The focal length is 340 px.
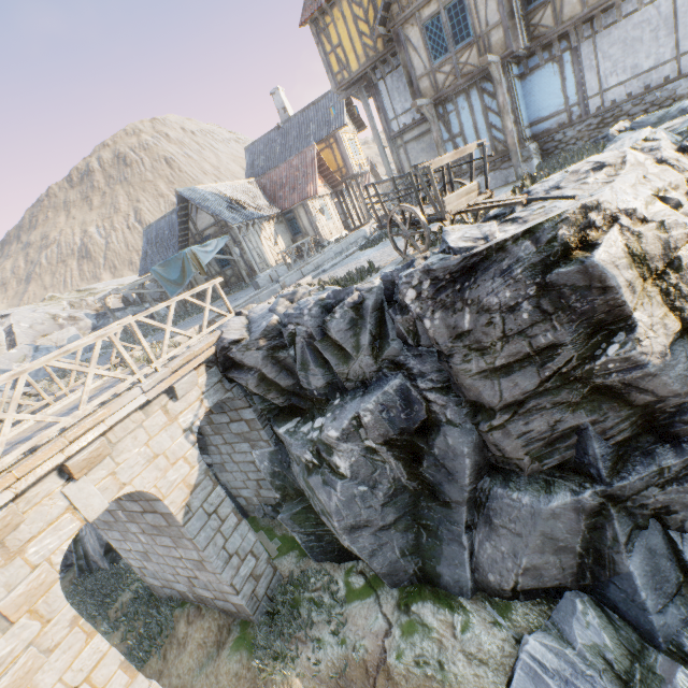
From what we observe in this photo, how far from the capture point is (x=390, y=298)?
652cm

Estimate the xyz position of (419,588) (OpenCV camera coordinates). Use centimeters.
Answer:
(171, 551, 775)

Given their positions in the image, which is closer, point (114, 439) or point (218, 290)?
point (114, 439)

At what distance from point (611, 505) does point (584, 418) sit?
1.64 metres

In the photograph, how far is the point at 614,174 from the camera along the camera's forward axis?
5391 mm

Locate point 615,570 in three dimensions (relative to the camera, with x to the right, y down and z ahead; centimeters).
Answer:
(485, 405, 615)

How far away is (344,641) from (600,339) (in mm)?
7644

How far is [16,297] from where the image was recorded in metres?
75.9

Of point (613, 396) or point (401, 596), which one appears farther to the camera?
point (401, 596)

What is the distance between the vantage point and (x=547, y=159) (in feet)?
43.2

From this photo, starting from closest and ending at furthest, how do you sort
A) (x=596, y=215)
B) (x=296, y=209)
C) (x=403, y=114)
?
(x=596, y=215) < (x=403, y=114) < (x=296, y=209)

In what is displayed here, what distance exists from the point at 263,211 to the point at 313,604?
21075 millimetres

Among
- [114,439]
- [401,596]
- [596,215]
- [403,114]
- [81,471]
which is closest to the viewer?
[596,215]

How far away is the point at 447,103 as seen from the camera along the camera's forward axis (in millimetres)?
13758

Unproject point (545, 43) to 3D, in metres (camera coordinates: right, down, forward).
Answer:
(7.28, -10.86, 12.43)

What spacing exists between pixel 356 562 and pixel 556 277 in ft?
26.6

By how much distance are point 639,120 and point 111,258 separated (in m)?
87.3

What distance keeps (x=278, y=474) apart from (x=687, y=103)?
47.3 feet

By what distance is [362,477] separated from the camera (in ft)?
23.6

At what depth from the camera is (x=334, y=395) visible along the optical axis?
25.4 ft

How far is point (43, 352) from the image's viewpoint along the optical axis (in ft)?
65.8

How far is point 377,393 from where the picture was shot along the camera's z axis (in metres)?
6.64

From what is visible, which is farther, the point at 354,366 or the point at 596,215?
the point at 354,366
